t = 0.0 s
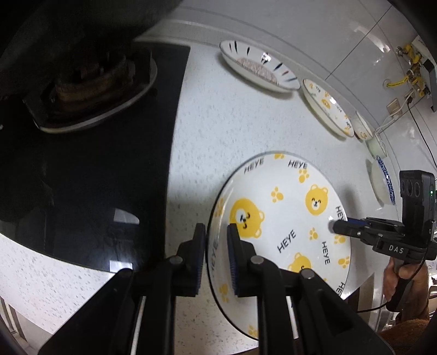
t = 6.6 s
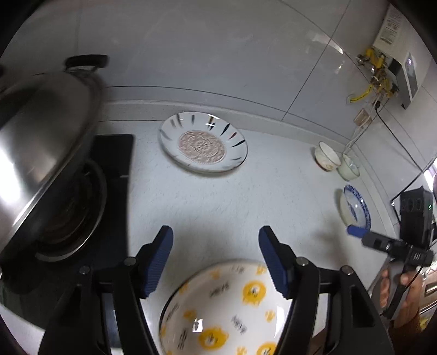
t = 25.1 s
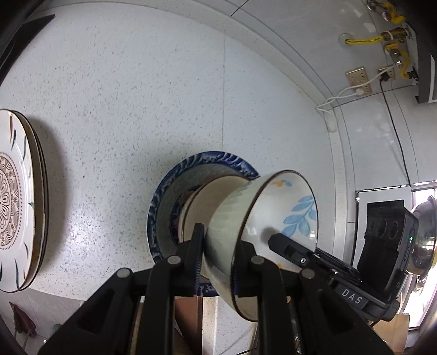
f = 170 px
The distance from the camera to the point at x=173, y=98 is 210 millimeters.
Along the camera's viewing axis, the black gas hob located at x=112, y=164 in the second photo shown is 262 millimeters out.
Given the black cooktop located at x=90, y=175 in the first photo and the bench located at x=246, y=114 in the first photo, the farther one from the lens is the bench.
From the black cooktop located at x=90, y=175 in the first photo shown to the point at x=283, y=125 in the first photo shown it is 262 millimeters.
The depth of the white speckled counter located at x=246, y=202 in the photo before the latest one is 310 millimeters.
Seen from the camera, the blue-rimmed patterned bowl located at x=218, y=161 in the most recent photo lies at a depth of 191 millimeters.
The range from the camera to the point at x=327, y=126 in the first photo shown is 316 millimeters.
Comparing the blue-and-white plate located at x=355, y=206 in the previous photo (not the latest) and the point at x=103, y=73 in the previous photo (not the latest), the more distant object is the blue-and-white plate located at x=355, y=206 in the previous photo (not the latest).
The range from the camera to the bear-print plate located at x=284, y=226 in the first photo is 165 millimeters.
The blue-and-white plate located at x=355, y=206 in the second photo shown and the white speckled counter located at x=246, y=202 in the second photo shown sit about 419 millimeters from each other.
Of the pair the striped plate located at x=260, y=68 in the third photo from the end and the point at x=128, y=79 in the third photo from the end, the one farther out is the striped plate located at x=260, y=68 in the third photo from the end.
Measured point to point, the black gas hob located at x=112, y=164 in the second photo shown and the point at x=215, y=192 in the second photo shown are 199 millimeters apart.
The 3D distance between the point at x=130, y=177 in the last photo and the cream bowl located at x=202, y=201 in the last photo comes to 96 millimeters.
